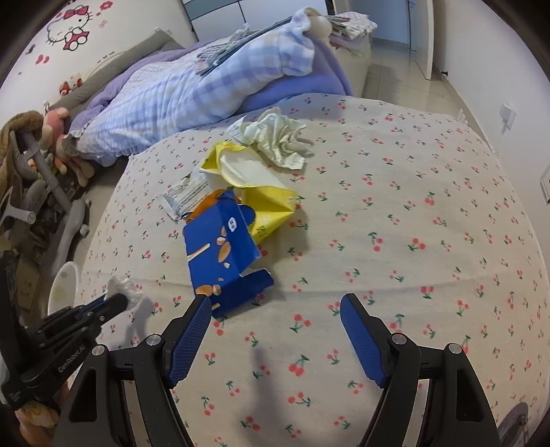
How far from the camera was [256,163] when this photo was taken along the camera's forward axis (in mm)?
210

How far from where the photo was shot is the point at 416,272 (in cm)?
15.7

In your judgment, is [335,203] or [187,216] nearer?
[335,203]

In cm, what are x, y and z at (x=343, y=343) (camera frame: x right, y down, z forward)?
(5.2, 7.9, 14.7)

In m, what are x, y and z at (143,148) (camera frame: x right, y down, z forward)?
(-0.458, -0.323, 0.575)

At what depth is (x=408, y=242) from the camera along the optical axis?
0.17m

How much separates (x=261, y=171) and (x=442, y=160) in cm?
24.4

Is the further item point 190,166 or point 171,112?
point 171,112

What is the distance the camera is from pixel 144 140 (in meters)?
0.50

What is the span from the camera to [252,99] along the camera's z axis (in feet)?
1.02

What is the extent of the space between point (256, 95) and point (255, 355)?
1.243 feet

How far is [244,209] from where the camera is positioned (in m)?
0.18

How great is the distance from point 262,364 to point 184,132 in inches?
16.85

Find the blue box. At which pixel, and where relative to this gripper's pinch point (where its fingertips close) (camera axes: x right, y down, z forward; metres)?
[220,248], offset (-0.049, -0.031, 0.047)

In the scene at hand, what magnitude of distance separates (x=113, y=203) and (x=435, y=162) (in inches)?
21.95

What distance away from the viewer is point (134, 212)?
28.1cm

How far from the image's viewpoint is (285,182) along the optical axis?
23.2 centimetres

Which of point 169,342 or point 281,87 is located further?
point 281,87
